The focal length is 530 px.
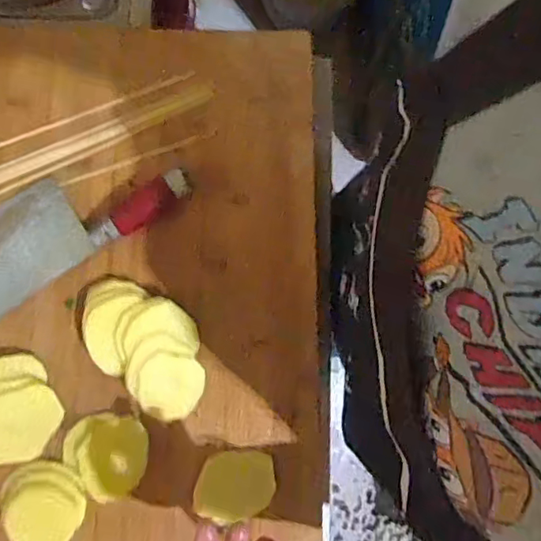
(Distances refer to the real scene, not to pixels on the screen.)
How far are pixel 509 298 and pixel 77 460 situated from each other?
17.07 inches

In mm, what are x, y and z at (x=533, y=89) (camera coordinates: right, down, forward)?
(98, -71, 203)

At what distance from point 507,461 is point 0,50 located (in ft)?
1.75

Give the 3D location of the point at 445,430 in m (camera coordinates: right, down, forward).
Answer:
(0.076, 0.066, 0.270)

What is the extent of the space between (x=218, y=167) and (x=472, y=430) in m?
0.35

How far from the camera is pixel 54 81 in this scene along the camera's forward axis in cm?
49.8

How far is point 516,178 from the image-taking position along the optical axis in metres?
0.22

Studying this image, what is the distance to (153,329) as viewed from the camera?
0.49 metres

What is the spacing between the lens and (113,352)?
1.630 ft

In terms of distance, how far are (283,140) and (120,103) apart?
171mm

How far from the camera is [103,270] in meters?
0.50

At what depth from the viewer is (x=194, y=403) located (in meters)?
0.53

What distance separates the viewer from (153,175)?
0.51 metres

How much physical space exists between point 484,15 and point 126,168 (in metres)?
0.38

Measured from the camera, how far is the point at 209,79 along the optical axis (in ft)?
1.68

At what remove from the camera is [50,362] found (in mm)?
511

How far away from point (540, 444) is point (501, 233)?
8.3 cm

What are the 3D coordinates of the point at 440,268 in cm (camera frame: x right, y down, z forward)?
(7.6, -0.5, 26.0)
